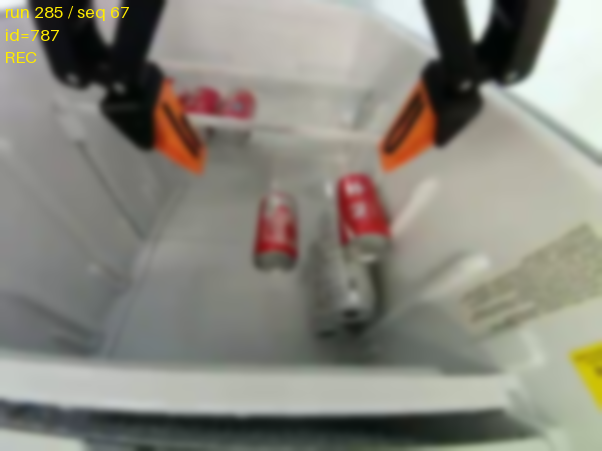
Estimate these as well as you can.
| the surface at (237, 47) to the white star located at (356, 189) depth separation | 19.4 cm |
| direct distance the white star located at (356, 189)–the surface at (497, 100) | 15.2 cm |
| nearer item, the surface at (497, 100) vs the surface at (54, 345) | The surface at (497, 100) |
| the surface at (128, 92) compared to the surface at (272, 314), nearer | The surface at (128, 92) |
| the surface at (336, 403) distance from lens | 10.5 cm |
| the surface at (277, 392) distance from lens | 10.6 cm |
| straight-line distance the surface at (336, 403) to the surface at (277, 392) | 2.9 cm |
